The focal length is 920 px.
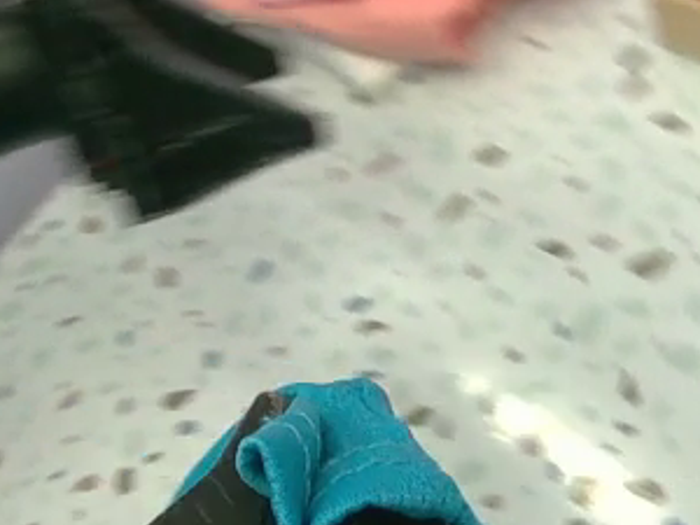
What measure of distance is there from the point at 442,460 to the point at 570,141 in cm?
22.7

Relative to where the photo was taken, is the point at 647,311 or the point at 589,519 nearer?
the point at 589,519

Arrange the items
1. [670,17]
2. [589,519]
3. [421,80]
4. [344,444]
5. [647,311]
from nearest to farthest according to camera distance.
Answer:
[344,444]
[589,519]
[647,311]
[670,17]
[421,80]

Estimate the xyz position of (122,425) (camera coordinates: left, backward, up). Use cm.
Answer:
(16.3, -64.9, -11.7)

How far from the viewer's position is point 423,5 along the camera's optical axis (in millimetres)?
653

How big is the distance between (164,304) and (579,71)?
34.2 cm

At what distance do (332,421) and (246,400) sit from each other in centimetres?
49.6

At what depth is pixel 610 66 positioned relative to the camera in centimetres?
62.5

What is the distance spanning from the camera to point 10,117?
36.2 cm

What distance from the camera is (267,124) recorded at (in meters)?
0.360

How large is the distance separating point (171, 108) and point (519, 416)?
0.938 ft

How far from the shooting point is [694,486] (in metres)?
0.469

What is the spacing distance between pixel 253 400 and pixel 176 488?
7.8 centimetres

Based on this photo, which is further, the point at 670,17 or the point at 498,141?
the point at 498,141

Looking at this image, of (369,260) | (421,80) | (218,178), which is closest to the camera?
(218,178)

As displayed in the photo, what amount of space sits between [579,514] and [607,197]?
0.199m

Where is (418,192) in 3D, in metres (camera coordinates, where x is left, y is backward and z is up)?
(-0.047, -0.642, 0.048)

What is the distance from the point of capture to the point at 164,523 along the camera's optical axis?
90 mm

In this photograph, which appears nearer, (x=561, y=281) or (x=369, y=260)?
(x=561, y=281)

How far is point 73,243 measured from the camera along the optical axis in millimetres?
773

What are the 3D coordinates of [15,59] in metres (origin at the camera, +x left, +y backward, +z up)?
(0.129, -0.352, 0.078)

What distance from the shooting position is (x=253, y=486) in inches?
3.98

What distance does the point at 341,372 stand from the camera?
594 millimetres
